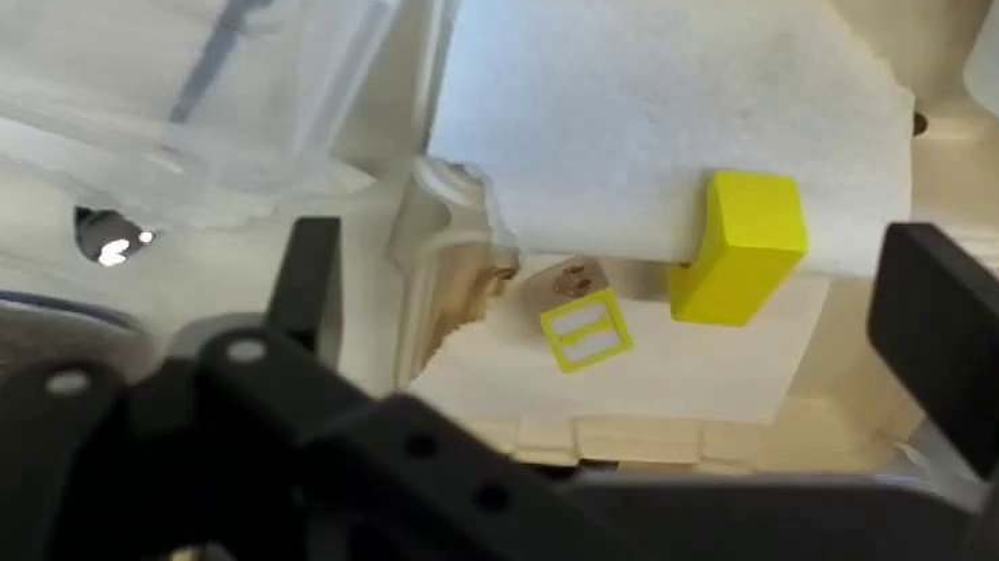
Query: What's the actual width across the small yellow-framed cube at <587, 329>? (in centimetres) Leave out the unit.
Result: 3.3
Query: How far are the spoon at <227, 15> and the small yellow-framed cube at <587, 329> from each other? (in centimetres) Leave out the unit.
Result: 19.8
